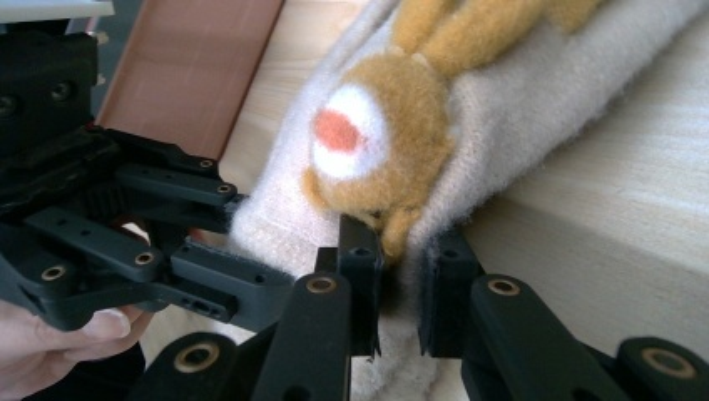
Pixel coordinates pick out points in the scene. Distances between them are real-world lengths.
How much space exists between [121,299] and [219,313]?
0.030 meters

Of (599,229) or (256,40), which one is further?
(256,40)

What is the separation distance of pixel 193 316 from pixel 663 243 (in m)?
0.228

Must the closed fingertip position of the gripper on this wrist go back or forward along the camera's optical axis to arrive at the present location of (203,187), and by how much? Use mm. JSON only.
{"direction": "forward", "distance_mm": 33}

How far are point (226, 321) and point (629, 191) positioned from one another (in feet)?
0.370

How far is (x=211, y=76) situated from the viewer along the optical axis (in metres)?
0.225

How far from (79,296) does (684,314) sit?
0.150 meters

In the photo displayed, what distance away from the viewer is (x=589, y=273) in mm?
92

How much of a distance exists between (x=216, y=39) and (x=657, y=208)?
9.02 inches

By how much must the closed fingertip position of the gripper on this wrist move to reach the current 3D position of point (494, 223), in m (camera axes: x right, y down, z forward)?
(0.034, -0.002, -0.001)

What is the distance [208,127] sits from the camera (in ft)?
0.770

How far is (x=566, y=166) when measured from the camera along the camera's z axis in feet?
0.333

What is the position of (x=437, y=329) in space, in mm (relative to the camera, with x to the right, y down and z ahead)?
(18, 27, 76)

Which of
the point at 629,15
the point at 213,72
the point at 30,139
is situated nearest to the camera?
the point at 629,15

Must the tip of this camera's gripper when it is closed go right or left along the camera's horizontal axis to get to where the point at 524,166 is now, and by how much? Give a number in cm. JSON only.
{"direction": "right", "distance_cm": 3.5}

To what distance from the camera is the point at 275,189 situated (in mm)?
108

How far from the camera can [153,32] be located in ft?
0.640

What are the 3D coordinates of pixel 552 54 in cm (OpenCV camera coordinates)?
(4.4, -3.2, 7.9)

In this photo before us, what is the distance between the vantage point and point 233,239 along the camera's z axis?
12.4cm

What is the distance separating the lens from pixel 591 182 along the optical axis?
0.316 feet

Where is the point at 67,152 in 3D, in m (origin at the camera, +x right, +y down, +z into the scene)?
(-0.109, -0.019, 0.138)

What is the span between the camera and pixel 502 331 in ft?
0.181

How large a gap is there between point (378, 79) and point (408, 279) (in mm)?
47

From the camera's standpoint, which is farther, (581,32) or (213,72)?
(213,72)

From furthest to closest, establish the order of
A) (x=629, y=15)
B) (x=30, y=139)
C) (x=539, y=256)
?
(x=30, y=139) → (x=539, y=256) → (x=629, y=15)

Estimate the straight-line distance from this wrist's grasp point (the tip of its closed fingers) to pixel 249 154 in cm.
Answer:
14.0

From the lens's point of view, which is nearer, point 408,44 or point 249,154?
point 408,44
